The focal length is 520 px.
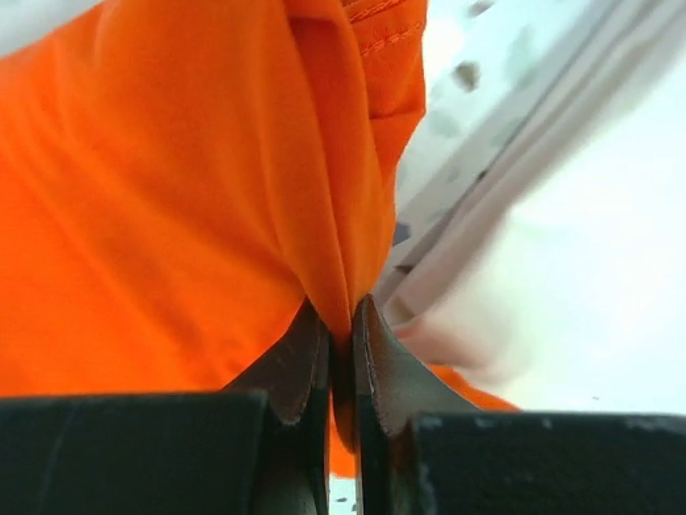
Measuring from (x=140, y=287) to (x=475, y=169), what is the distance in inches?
5.91

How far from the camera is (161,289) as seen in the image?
0.18 metres

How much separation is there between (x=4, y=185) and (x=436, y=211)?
0.576 feet

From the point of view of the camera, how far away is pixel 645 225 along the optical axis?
207 mm

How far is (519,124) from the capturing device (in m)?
0.23

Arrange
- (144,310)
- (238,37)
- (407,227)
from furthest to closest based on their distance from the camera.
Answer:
1. (407,227)
2. (144,310)
3. (238,37)

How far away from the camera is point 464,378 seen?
0.737 ft

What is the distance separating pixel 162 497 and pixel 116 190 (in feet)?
0.49

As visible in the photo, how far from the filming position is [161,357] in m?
0.19

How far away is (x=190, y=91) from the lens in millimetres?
138

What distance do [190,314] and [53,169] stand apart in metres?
0.07

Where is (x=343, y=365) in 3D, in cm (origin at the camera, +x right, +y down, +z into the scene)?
(0.0, 2.4, 11.5)

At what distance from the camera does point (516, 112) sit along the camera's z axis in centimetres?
22.5

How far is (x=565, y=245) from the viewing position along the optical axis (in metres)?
0.20

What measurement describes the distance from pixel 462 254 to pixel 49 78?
0.518 feet

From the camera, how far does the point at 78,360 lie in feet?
0.71

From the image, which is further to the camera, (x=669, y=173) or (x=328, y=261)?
(x=669, y=173)

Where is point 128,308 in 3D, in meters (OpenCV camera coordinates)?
(-0.078, 0.019, 0.188)

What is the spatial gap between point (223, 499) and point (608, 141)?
202mm

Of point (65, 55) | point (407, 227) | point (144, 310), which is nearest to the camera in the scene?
point (65, 55)

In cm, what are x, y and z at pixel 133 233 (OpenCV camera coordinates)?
(-6.9, -0.8, 17.0)

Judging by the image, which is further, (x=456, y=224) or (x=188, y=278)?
(x=456, y=224)

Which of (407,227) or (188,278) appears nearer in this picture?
(188,278)
